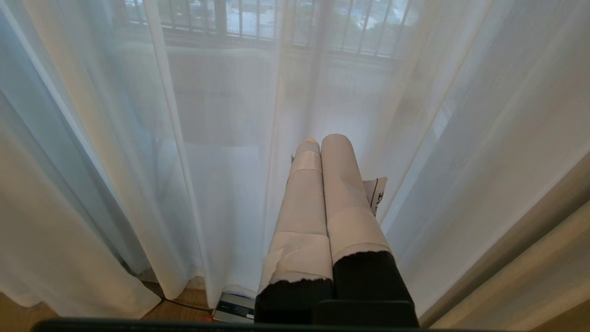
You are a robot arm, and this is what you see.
Query: Depth of the spot at pixel (138, 306) from the viewer? Report lengths in centimetres. Just the number.
Result: 104.1
Query: depth check: the spot at pixel (190, 263) beyond the spot at pixel (217, 253)? (Y/N)
Result: Y.
Query: Is the gap between the camera and the spot at pixel (208, 288) smaller than 70 cm? (Y/N)
Result: N.
